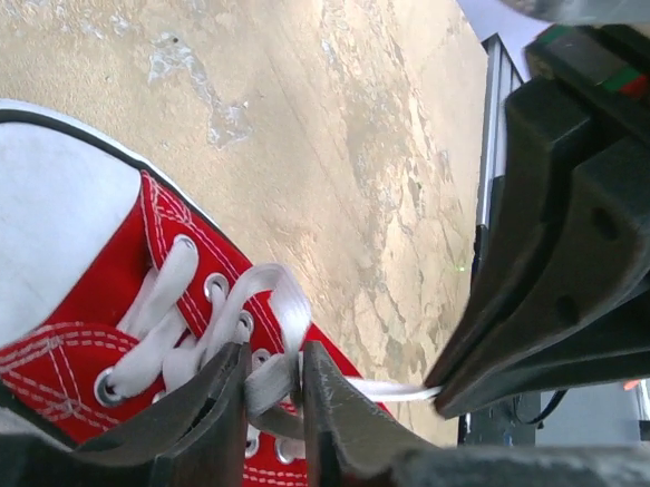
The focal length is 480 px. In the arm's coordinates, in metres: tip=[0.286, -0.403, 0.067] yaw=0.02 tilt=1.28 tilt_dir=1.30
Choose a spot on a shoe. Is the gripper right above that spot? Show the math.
Shoe: pixel (48, 279)
Going straight down, the gripper lands at: (265, 354)
Error right in the image ≈ -0.066 m
Error up in the image ≈ 0.010 m
Image right, in the arm's axes = (cos(yaw), sin(yaw)) = (cos(0.02), sin(0.02)) = (1.000, 0.020)
Image up, in the arm's axes = (-sin(yaw), cos(yaw)) = (-0.020, 1.000)
Move = error right × image right + error up × image up = -0.066 × (1.000, 0.020) + 0.010 × (-0.020, 1.000) = (-0.066, 0.009) m
Goal = tip + move = (0.286, -0.403) + (-0.066, 0.009) = (0.220, -0.394) m
Length of the move = √((-0.066)² + 0.009²) = 0.067 m
Lined up (within 0.02 m)? 0.067 ≥ 0.02, so no
